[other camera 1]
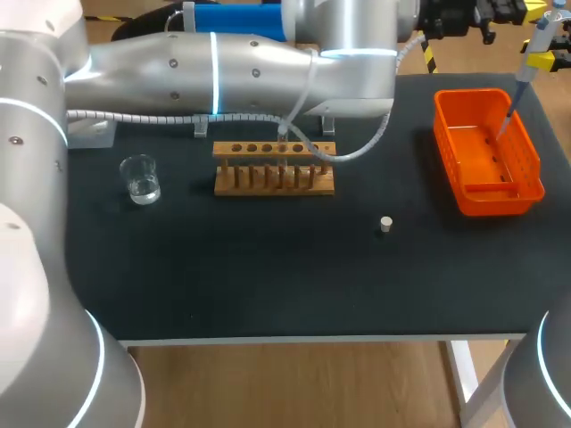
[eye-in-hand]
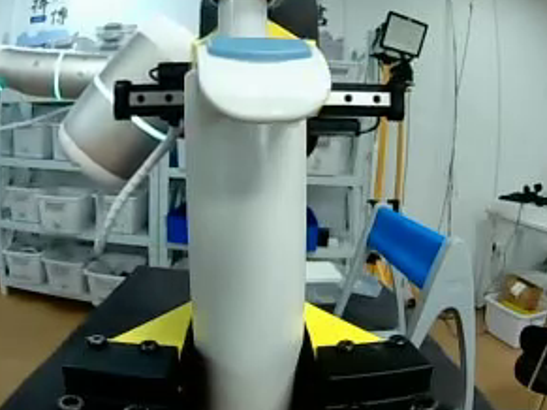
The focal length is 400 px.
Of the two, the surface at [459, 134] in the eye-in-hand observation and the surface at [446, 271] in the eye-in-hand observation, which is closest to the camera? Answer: the surface at [446, 271] in the eye-in-hand observation
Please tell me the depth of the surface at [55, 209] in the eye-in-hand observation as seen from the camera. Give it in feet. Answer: 6.8 ft
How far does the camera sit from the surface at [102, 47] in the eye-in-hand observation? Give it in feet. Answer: 6.8 ft
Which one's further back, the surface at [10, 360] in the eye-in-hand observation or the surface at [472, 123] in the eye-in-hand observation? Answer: the surface at [472, 123] in the eye-in-hand observation
